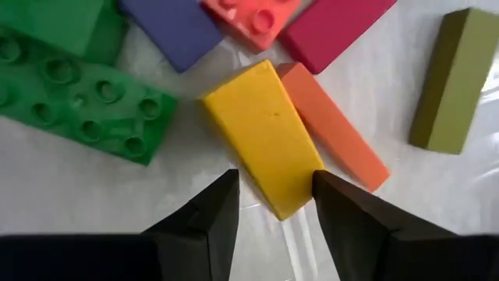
Query: What distance separates the orange bar located at (335,144) from the camera?
Result: 12 cm
Query: What distance separates the studded green plate located at (79,105) from the camera?
Result: 9 cm
Query: lateral/vertical alignment correction for the orange bar located at (335,144)
Result: right 3 cm / up 1 cm
Query: Which way, and how far, should the hand shift sideways to be centered on the studded green plate located at (79,105)?
Result: left 7 cm
Query: Per the end effector's camera, does it need to go up or down to point at the studded green plate located at (79,105)?
Result: up
